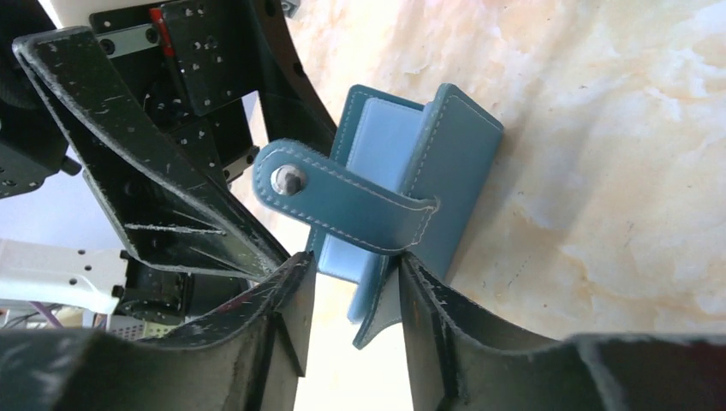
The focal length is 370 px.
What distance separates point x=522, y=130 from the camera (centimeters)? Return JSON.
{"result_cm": 17.7}

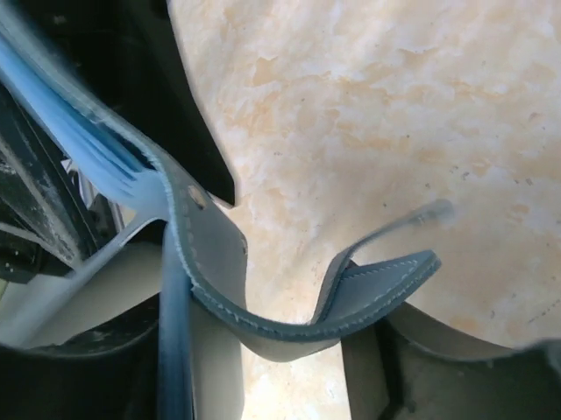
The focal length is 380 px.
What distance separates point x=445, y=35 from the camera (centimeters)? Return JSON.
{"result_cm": 21.5}

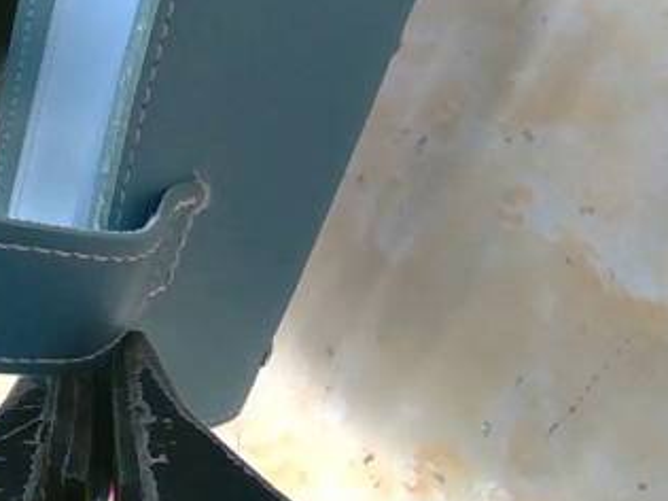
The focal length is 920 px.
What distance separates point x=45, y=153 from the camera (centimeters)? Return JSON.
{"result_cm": 15.1}

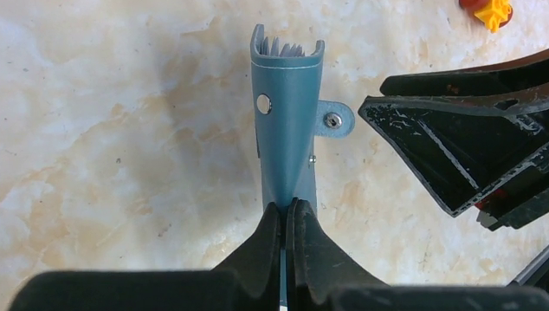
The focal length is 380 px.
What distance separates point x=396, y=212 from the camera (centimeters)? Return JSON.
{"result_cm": 31.3}

